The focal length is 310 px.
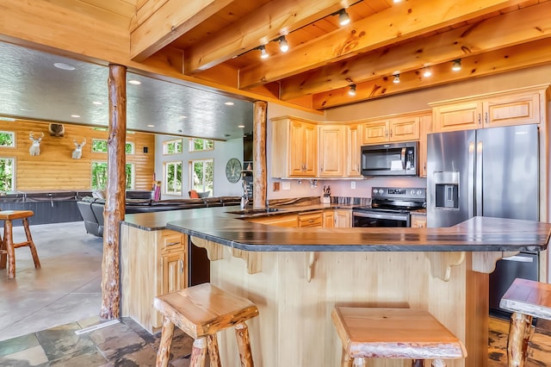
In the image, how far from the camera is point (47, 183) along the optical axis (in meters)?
10.3

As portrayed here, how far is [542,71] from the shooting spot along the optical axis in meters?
3.23

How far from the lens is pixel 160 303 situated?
4.88ft

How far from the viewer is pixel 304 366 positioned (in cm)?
158

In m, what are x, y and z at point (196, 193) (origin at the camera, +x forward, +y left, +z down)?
(9.91, 2.52, 0.32)

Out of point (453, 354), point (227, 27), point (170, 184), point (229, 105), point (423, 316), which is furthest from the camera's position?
point (170, 184)

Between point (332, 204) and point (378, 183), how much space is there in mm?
750

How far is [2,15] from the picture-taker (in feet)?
7.18

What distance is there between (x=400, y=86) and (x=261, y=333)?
356cm

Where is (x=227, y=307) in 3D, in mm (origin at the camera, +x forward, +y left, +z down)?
(1417, 219, 569)

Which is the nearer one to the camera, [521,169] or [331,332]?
[331,332]

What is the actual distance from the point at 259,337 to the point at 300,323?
0.27 m

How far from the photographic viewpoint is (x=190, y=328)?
4.22 ft

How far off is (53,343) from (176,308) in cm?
169

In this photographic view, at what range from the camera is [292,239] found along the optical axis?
4.85ft

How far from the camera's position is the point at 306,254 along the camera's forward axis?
152 cm

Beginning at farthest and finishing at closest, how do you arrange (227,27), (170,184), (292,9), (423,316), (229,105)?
(170,184) → (229,105) → (227,27) → (292,9) → (423,316)

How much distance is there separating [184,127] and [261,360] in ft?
19.2

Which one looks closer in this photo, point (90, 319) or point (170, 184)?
point (90, 319)

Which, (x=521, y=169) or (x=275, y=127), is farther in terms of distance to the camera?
(x=275, y=127)

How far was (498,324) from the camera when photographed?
267 centimetres

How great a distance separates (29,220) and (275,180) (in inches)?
284

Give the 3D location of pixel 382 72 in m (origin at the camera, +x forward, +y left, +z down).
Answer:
(3.37, -1.17, -1.20)
